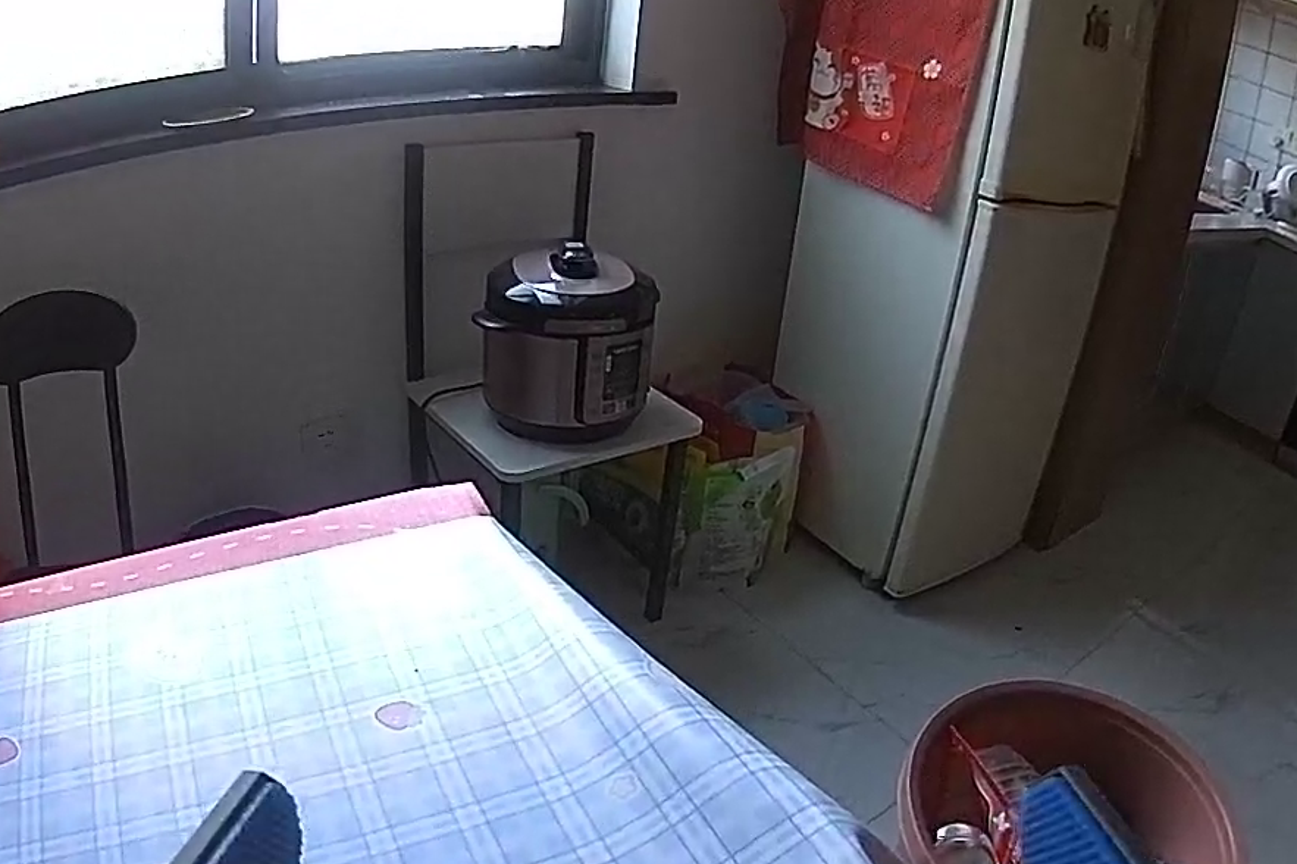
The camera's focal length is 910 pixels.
Prompt: Would shoving the fridge at (936, 334) rightward bring it closer to the middle of the picture?
Response: no

Prompt: The fridge at (936, 334) would fall on which page of a book spread, right or left, if the image is printed mirrored?
Response: left

